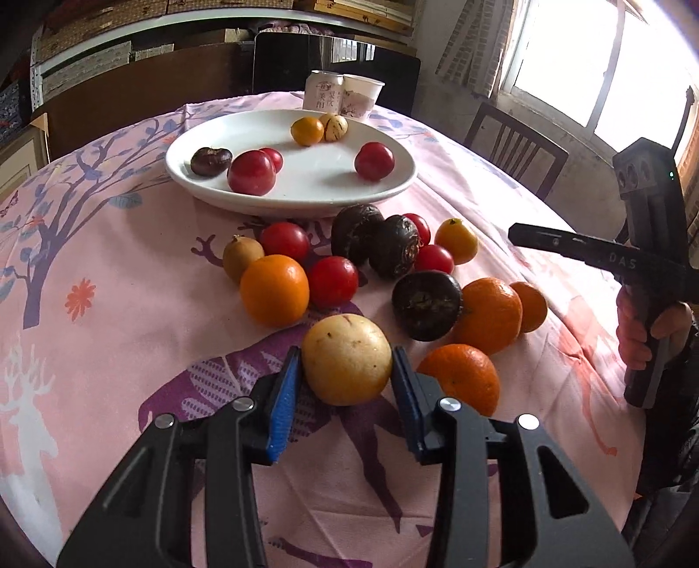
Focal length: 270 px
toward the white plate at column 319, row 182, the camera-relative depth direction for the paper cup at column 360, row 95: closer
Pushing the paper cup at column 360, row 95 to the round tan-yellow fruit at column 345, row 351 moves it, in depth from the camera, closer
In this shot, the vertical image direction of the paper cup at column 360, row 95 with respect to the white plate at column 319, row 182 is up.
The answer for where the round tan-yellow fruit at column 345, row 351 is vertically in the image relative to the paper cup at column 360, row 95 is down.
